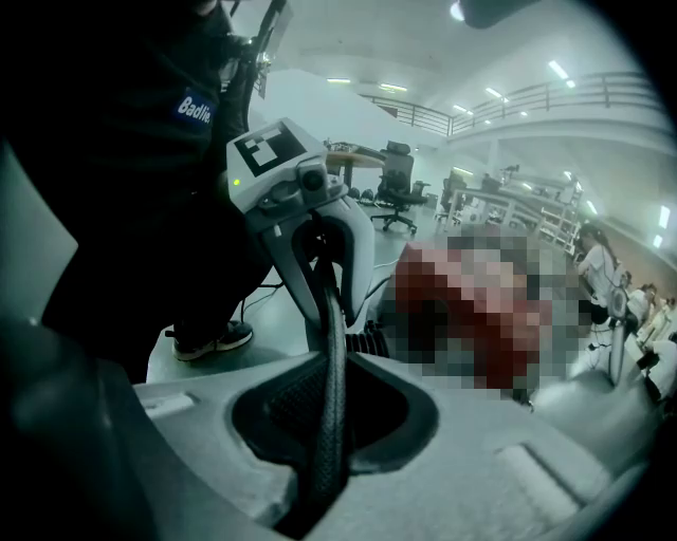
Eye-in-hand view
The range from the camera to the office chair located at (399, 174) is 1.972 metres.
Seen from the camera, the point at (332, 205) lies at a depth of 0.148 metres.
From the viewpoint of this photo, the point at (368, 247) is 0.140 metres away.
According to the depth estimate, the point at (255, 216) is 0.137 metres from the camera.
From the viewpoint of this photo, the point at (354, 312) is 0.124 metres away.
